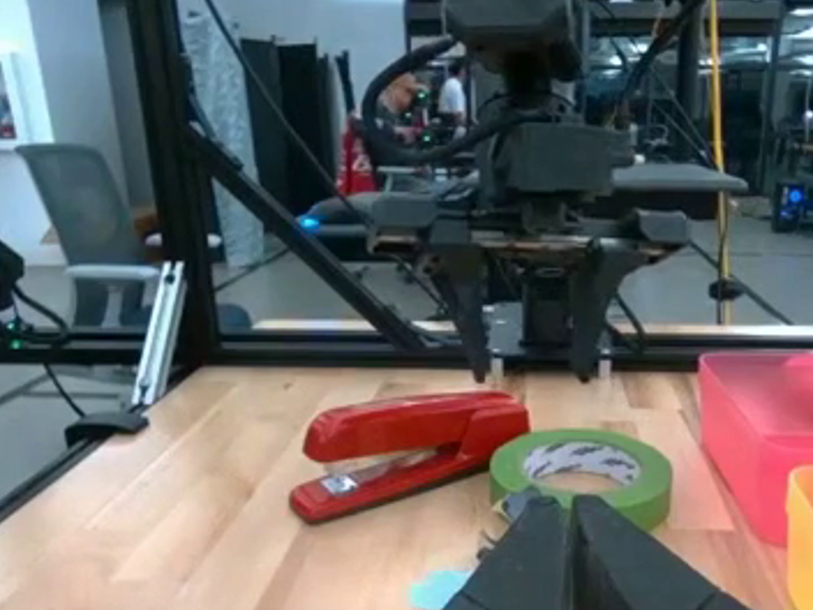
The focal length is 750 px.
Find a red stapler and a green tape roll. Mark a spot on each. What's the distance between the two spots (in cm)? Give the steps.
Red stapler: at (444, 430), depth ~ 51.7 cm
Green tape roll: at (557, 451), depth ~ 53.5 cm
Offset in the image plane ~ 8.1 cm
Depth offset = 53.5 - 51.7 = 1.8 cm
Straight-line distance = sqrt(offset in the image plane**2 + depth offset**2) = sqrt(8.1**2 + 1.8**2) = 8.3 cm
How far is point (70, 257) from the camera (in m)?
2.211
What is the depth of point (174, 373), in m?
0.736
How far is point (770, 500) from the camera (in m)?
0.448
